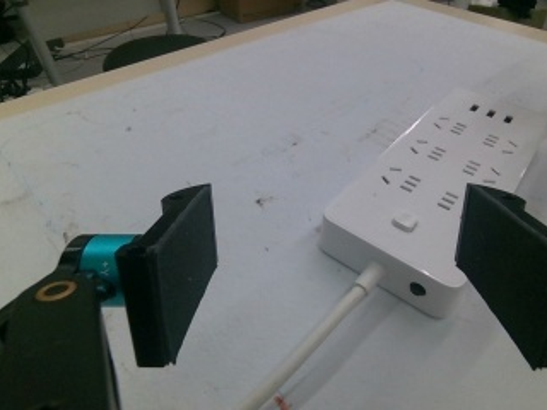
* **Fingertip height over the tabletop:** 4 inches.
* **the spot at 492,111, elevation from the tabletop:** 1 inch.
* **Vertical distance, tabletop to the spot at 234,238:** 0 inches.
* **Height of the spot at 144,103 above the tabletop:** 0 inches.
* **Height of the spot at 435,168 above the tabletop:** 1 inch.
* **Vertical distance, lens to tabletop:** 7 inches.
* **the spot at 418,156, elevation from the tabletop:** 1 inch.
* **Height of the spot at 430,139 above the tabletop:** 1 inch.
